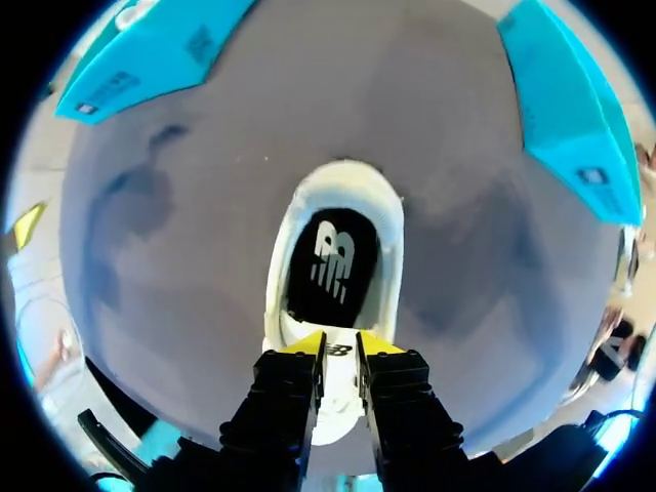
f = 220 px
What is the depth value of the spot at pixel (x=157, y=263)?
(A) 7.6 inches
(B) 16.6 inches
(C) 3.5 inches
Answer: (A)
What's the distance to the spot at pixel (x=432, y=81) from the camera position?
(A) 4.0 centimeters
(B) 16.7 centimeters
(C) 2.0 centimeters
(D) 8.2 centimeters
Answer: (B)
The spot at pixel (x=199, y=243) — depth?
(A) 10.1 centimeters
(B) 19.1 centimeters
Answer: (B)
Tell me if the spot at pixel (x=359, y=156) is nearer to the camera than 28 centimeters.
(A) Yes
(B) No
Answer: (A)
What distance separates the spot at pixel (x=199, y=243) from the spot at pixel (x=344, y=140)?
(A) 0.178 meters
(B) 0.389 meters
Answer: (A)
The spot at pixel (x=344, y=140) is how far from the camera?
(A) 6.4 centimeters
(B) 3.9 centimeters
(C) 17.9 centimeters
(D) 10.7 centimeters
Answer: (C)
